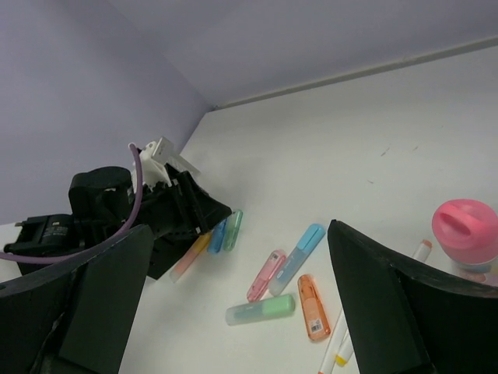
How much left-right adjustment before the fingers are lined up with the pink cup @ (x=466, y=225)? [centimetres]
right by 15.9

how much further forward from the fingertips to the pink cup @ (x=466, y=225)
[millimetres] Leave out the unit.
37

